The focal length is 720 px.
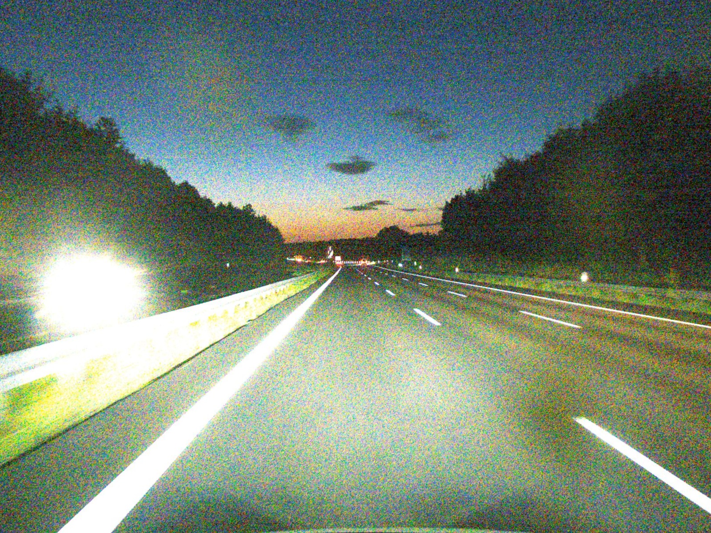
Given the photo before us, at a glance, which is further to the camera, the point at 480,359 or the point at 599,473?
the point at 480,359

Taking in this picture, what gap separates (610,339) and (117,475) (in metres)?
12.6

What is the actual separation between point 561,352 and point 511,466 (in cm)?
791

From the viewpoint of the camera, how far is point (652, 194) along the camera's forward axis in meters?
41.1

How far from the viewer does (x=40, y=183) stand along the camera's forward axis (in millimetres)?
57346

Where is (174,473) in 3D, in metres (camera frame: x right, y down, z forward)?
(-1.32, 1.45, 5.29)

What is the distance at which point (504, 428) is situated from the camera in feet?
22.4

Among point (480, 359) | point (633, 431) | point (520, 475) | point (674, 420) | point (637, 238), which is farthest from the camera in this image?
point (637, 238)

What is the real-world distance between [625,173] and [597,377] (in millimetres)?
38296

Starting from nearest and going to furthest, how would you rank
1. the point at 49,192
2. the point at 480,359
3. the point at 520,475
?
the point at 520,475 < the point at 480,359 < the point at 49,192

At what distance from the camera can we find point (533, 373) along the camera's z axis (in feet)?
34.2

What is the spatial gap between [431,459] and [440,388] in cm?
333

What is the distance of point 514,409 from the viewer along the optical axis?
7807mm

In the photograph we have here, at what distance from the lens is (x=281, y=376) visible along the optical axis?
32.7 ft

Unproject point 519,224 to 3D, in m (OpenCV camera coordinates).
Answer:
(15.40, -3.70, 67.17)

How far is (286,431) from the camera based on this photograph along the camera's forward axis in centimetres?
663

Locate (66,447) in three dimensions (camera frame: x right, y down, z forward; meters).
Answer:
(-2.39, 1.43, 5.98)

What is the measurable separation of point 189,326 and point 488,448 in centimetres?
864

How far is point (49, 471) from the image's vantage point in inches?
206

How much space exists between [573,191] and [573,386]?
41965 millimetres

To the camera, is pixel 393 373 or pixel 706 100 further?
pixel 706 100

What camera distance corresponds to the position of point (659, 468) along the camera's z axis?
5.55 m
